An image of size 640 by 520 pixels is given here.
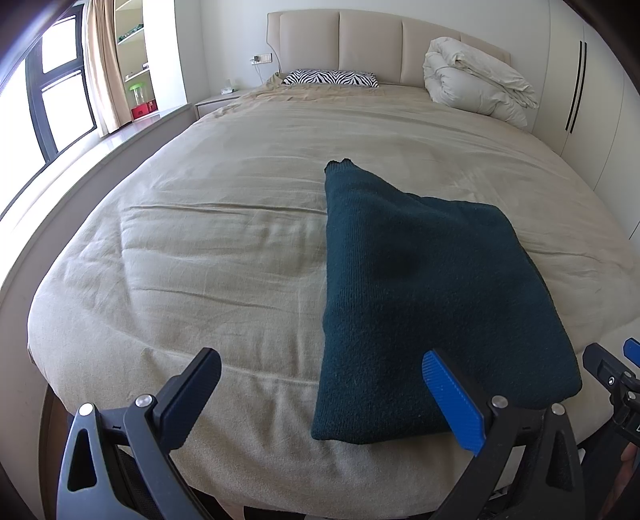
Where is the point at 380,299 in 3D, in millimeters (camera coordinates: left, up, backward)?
(-50, -20, -195)

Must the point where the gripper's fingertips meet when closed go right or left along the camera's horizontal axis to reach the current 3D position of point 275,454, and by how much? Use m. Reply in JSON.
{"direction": "left", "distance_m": 0.032}

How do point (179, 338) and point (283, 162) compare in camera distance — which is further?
point (283, 162)

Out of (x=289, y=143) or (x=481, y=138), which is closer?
(x=289, y=143)

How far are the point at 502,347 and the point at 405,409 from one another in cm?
10.9

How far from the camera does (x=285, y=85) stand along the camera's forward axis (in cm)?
122.5

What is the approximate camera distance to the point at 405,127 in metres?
0.59

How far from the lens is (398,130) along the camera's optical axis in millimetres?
562

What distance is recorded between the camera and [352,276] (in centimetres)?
21.1

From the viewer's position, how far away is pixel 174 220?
31.1 centimetres

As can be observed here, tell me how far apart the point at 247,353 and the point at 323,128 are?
22.50 inches

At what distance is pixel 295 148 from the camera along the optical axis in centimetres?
45.0

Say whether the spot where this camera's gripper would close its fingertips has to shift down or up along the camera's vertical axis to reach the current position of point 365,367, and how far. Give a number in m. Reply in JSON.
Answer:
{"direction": "down", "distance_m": 0.031}

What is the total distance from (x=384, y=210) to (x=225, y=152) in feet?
1.31

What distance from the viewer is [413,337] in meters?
0.18

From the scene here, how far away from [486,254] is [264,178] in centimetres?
33.7

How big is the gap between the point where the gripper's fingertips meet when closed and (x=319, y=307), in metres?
0.09

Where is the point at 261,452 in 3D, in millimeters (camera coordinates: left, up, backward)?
(43, -129, -140)

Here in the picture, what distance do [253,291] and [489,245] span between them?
10.70 inches

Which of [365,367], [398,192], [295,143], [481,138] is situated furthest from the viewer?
[481,138]

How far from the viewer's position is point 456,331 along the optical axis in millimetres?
180

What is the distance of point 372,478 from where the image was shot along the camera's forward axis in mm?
127

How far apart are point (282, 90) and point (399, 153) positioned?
106.7 centimetres

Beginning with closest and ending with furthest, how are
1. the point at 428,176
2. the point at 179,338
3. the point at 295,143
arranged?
the point at 179,338 < the point at 428,176 < the point at 295,143

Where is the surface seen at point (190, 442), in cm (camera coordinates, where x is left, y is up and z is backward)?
(10.2, -13.1, -13.8)

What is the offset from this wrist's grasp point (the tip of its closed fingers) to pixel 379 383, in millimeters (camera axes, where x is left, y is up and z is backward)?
(-42, -41, -26)
